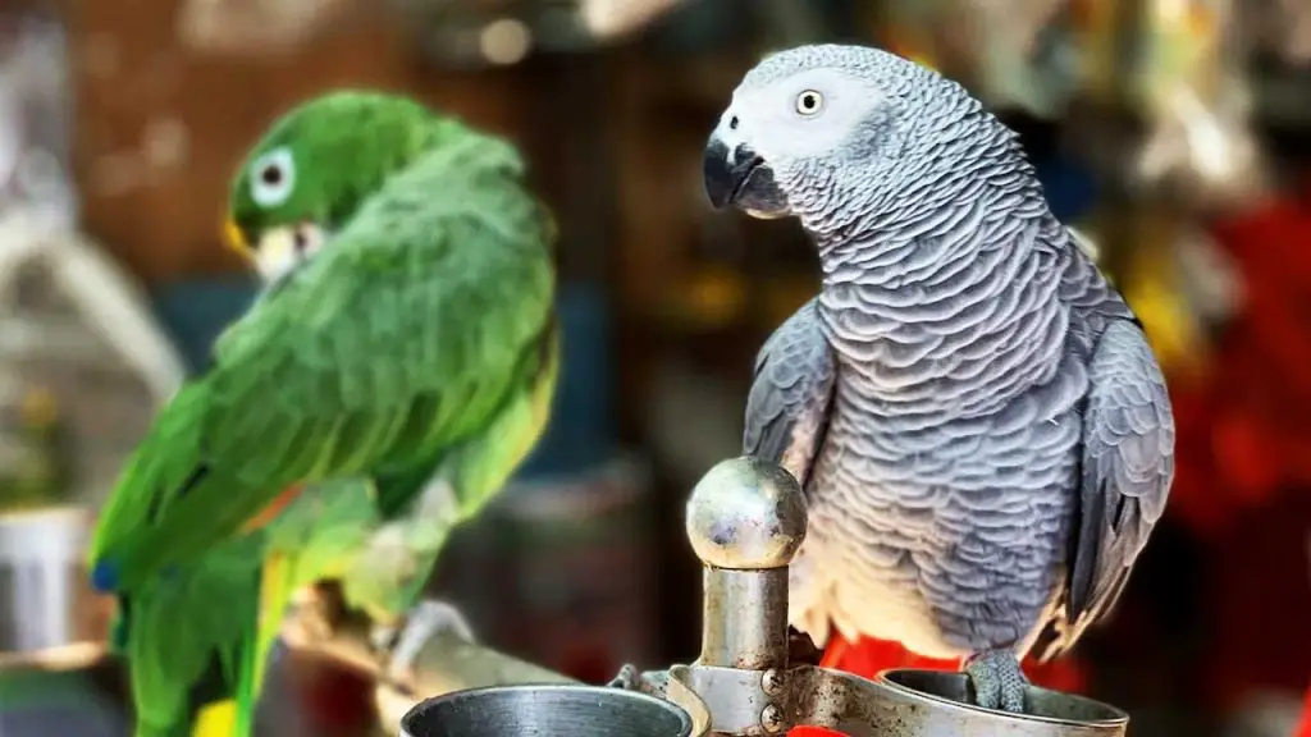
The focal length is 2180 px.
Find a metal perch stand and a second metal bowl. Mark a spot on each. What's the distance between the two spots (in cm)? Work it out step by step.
Metal perch stand: pixel (726, 663), depth ≈ 77.6 cm
Second metal bowl: pixel (546, 714), depth ≈ 75.6 cm
Gap in the image plane ≈ 6.5 cm
Depth gap = 77.6 - 75.6 = 2.0 cm
Straight-line distance = √(gap in the image plane² + depth gap²) = √(6.5² + 2.0²) = 6.8 cm
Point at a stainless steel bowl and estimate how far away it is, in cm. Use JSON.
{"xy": [965, 719], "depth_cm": 75.3}
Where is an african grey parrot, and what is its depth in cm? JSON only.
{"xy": [940, 370], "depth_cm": 86.8}
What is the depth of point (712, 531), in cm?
76.3
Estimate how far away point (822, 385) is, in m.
0.89
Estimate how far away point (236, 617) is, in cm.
105.6
